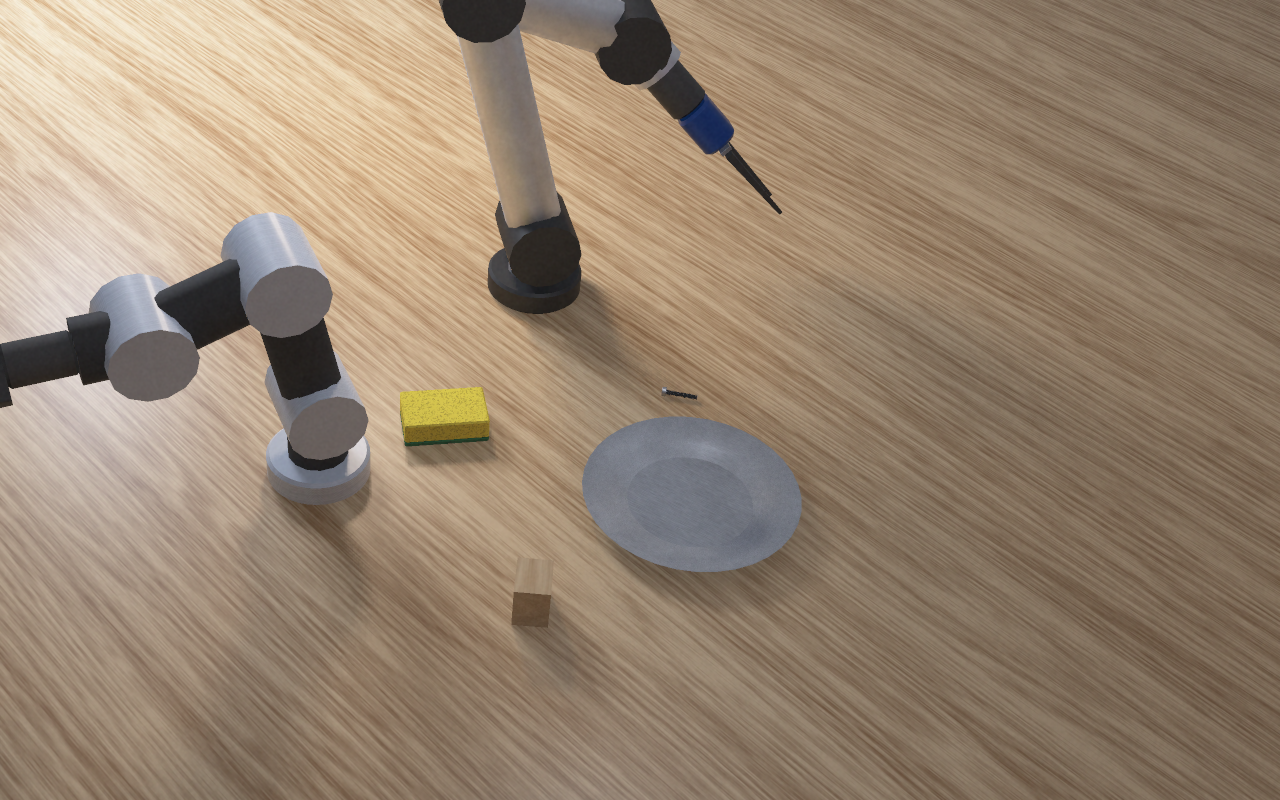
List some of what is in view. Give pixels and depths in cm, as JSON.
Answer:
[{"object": "plate", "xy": [691, 494], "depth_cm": 188.1}]

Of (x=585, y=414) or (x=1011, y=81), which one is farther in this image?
(x=1011, y=81)

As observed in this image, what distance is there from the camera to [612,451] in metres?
1.905

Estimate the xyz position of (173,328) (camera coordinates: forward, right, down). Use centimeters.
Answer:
(156.7, -47.8, -7.3)

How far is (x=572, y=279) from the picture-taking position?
84.17 inches

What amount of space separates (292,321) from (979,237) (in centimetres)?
119.7

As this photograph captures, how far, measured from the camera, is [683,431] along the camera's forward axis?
76.75 inches

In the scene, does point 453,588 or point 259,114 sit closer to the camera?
point 453,588

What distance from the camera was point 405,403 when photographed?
190.7 cm

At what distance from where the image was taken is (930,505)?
1.917 meters

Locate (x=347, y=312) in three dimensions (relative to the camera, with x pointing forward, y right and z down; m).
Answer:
(2.086, -0.399, -0.119)

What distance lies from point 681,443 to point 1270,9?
1.943 meters

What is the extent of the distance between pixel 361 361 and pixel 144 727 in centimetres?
61.7

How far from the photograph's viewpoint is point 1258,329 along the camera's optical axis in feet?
7.486

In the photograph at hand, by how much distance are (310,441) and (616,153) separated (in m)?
0.914

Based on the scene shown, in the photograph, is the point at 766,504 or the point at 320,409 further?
the point at 766,504

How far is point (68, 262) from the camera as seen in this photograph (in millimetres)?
2105

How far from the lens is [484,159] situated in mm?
2412
